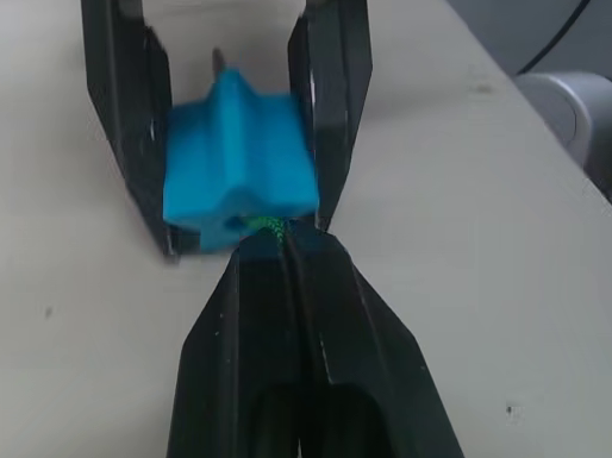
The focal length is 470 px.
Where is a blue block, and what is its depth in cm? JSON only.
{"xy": [241, 162], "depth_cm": 9.0}
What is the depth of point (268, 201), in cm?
9.1
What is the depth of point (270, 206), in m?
0.092
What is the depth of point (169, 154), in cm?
10.1
